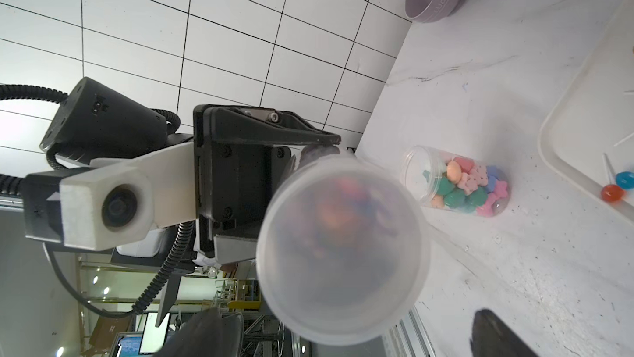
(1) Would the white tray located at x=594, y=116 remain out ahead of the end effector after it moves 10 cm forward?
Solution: yes
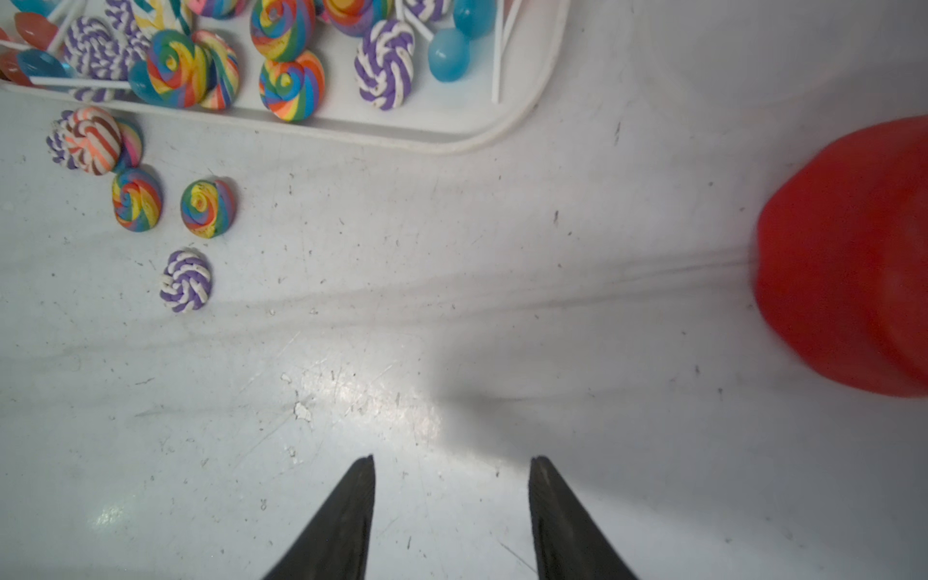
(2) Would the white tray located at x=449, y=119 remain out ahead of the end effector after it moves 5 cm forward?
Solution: yes
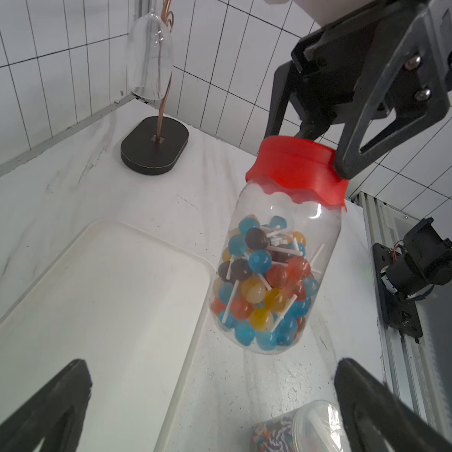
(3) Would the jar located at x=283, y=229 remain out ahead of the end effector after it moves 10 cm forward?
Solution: no
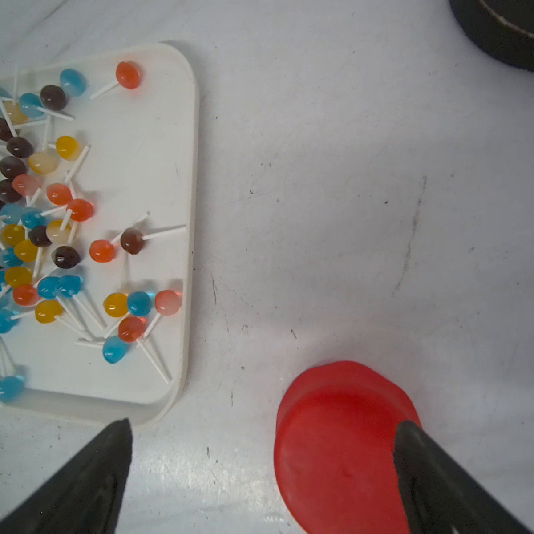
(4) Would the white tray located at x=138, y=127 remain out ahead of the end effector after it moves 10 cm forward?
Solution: yes
